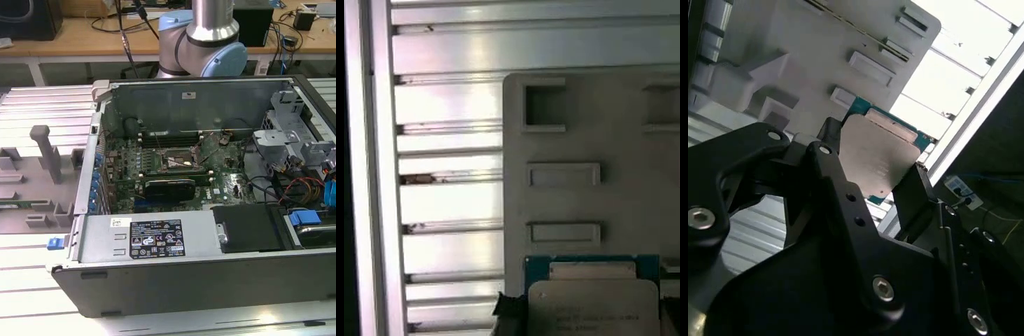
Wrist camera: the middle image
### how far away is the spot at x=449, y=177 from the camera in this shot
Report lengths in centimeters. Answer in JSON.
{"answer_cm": 38.2}

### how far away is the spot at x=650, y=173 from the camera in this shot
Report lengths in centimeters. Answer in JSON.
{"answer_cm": 36.3}

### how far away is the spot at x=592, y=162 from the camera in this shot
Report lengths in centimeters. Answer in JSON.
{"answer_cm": 36.4}

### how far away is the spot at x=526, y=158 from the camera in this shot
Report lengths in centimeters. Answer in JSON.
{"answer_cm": 36.8}

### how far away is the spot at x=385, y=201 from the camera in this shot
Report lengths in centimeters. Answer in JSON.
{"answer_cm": 38.4}

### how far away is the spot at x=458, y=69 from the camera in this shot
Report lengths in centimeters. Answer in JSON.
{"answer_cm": 37.3}

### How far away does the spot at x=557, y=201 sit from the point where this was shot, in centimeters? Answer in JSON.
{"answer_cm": 36.7}

